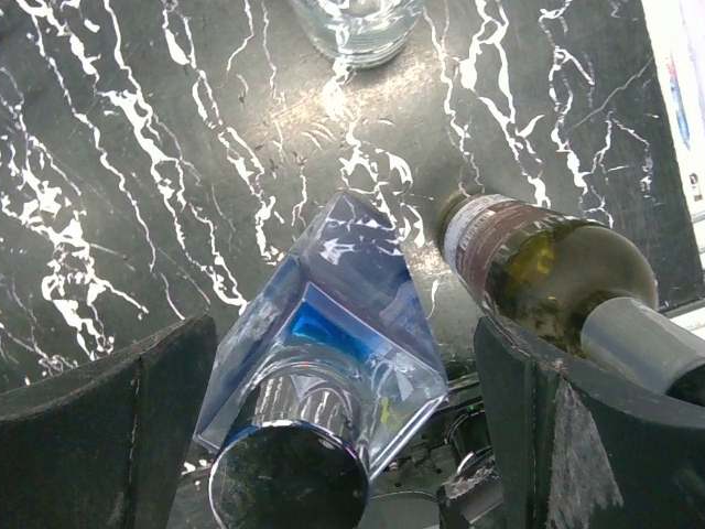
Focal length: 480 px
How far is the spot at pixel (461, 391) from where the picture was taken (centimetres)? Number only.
43
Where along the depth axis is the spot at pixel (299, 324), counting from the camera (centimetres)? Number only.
13
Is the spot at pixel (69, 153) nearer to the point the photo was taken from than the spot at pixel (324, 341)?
no
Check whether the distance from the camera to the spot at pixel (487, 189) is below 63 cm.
yes
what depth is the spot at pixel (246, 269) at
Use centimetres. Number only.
41
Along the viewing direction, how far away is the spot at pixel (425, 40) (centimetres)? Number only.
36
